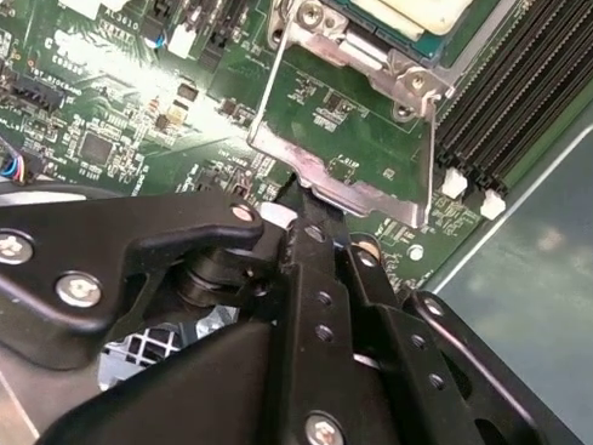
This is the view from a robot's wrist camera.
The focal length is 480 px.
1. Please report the distance between the lens and pixel (499, 278).
21.2 cm
2. If you measured from the camera, would pixel (18, 330) or pixel (274, 101) be closer?
pixel (18, 330)
3. Which has more distance from the camera: pixel (420, 284) or pixel (79, 51)?
pixel (420, 284)
4. Tell me the distance between the camera and pixel (378, 32).
17.0 cm
